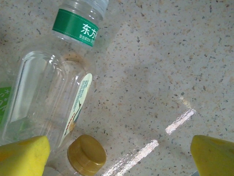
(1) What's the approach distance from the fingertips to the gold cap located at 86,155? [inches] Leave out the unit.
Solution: 1.0
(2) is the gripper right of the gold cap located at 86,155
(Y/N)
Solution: Y
